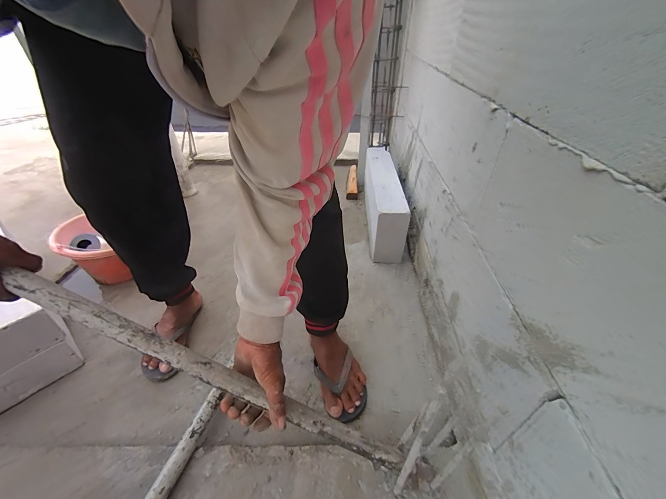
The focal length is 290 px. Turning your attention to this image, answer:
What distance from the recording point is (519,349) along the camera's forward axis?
0.38 meters

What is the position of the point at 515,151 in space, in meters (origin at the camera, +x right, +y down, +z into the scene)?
(0.254, -0.137, 0.400)

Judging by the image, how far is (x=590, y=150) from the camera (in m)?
0.28

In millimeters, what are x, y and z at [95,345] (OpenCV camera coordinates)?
(-625, 252, 756)

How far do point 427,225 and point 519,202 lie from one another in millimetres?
447

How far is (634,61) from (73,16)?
15.98 inches

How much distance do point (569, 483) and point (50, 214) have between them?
1.97 metres

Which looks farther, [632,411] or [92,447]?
[92,447]

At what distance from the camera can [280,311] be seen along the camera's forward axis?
40.8 centimetres

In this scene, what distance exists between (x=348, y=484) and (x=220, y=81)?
1.981 ft

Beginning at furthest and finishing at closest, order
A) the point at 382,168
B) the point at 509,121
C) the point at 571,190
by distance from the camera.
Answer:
the point at 382,168 → the point at 509,121 → the point at 571,190

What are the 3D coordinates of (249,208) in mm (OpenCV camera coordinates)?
(-105, -51, 360)

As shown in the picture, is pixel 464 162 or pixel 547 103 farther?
pixel 464 162

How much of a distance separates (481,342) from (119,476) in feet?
2.21

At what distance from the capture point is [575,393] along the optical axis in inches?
11.26

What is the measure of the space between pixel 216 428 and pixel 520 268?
2.069 feet

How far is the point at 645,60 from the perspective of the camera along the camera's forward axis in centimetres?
22.7

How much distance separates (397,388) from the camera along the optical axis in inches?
25.15

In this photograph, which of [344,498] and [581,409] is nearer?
[581,409]

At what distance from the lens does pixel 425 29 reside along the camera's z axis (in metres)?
0.90

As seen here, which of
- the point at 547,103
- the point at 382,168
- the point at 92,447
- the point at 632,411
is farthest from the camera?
the point at 382,168

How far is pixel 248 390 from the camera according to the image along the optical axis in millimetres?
410

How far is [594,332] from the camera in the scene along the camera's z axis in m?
0.27
